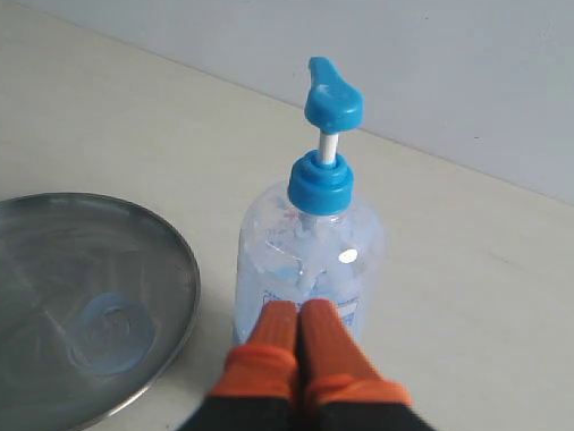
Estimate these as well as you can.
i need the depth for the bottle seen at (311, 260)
About 30.6 centimeters
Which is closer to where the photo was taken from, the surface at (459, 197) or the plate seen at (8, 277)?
The plate seen at (8, 277)
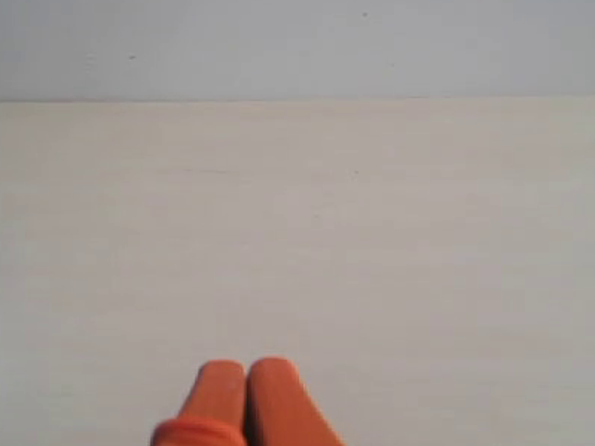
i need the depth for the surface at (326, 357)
About 40.5 centimeters
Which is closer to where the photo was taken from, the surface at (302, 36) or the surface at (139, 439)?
The surface at (139, 439)
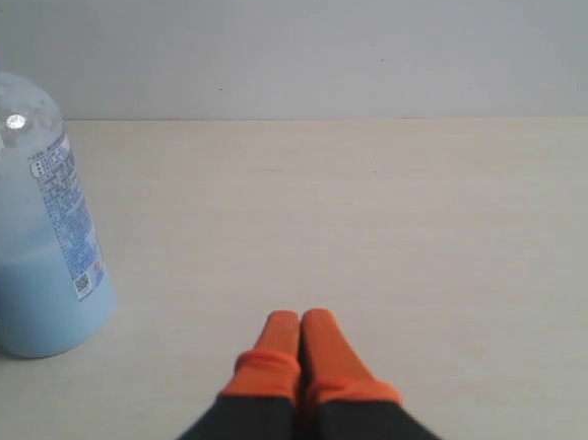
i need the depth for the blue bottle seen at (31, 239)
About 31.2 centimeters
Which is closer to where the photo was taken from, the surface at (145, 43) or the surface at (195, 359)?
The surface at (195, 359)
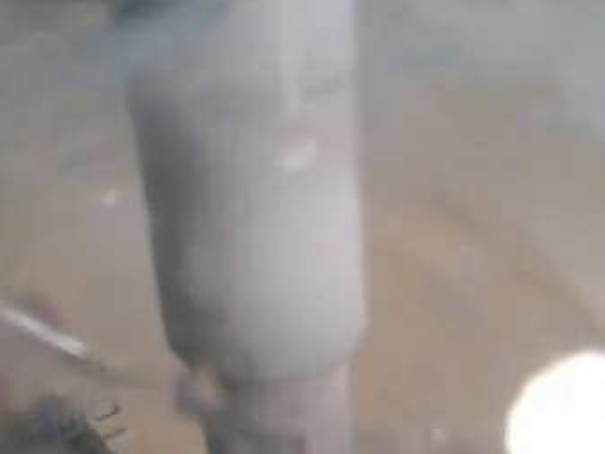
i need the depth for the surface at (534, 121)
About 42.5 centimeters
